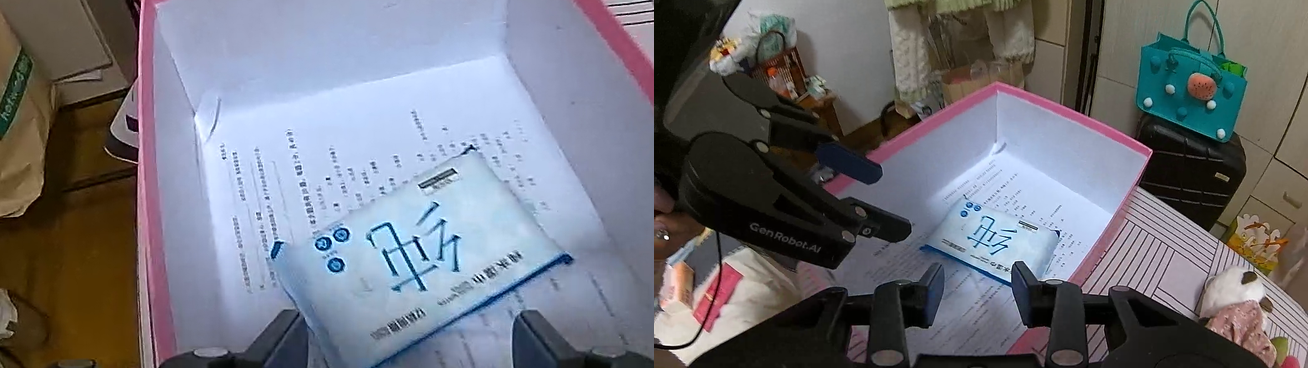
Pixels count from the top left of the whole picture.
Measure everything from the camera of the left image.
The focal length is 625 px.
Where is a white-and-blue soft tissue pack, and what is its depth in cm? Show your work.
Location: (414, 270)
Opposite edges: (381, 197), (456, 322)
Size in pixels = √((456 − 381)² + (322 − 197)²) = 146 px
Actual size ≈ 7.0 cm
Distance from the camera = focal length × actual size / size in pixels = 625 × 7.0 / 146 = 30.0 cm
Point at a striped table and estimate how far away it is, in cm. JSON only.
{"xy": [653, 9], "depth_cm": 41.1}
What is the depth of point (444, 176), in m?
0.310
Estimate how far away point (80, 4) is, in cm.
105.3
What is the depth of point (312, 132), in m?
0.349
